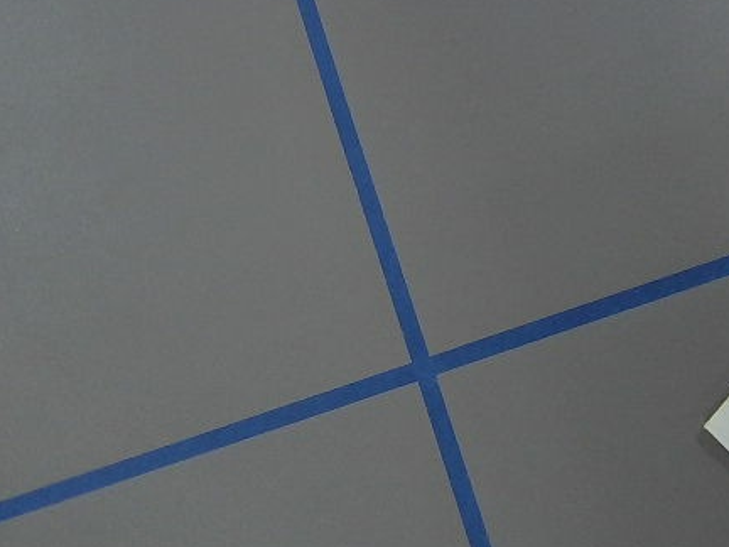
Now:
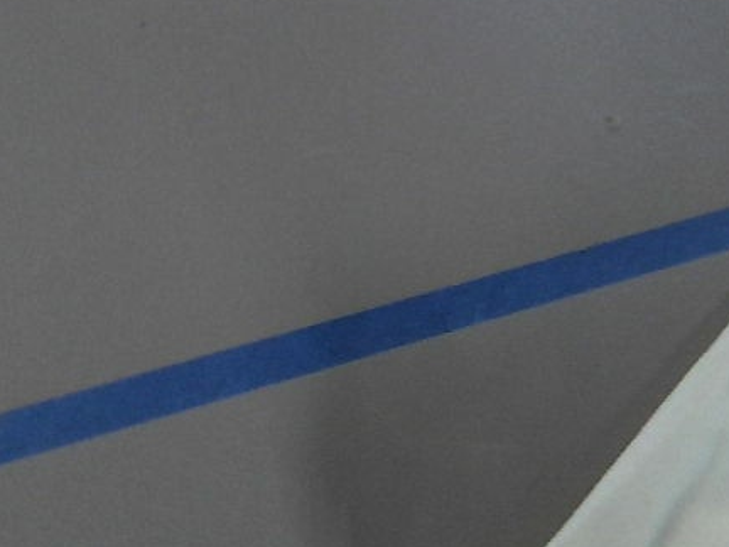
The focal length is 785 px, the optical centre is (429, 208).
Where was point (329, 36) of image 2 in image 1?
[632, 155]
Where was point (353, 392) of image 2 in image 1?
[660, 312]
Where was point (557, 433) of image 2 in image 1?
out of view
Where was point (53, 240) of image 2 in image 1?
[529, 255]
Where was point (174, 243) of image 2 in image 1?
[578, 253]
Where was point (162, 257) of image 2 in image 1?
[574, 259]
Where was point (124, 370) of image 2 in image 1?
[565, 306]
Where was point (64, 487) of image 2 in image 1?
[549, 352]
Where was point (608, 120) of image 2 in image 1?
out of view
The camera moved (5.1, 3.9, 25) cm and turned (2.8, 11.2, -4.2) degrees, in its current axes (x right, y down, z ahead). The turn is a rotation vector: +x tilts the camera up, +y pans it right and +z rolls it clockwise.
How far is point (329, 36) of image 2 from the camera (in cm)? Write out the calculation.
In image 1: (632, 155)
Lens distortion: small
Corrected for the turn = (632, 155) rotated by (-2.8, -11.2, 4.2) degrees = (476, 204)
Parallax in y = 204 − 36 = 168 px
Pixels from centre = 204 − 208 = -4 px
Depth = (focal length × move down − pixels from centre × move ahead) / parallax = (785 × 3.9 − (-4) × 25) / 168 = (3061.5 − (-100)) / 168 = 3161.5 / 168 = 18.8 cm
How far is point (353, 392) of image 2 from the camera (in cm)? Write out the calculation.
In image 1: (660, 312)
Lens distortion: small
Corrected for the turn = (660, 312) rotated by (-2.8, -11.2, 4.2) degrees = (492, 358)
Parallax in x = 492 − 353 = 139 px
Pixels from centre = 492 − 429 = 63 px
Depth = (focal length × move right − pixels from centre × move ahead) / parallax = (785 × 5.1 − 63 × 25) / 139 = (4003.5 − 1575) / 139 = 2428.5 / 139 = 17.5 cm
